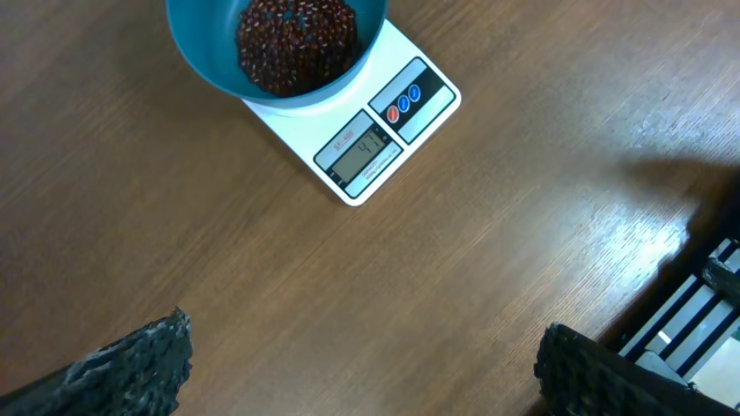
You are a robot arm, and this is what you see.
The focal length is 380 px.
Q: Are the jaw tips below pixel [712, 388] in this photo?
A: no
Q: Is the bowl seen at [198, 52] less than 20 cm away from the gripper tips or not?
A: no
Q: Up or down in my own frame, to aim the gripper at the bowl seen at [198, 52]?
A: up
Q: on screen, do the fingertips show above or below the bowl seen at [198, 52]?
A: below
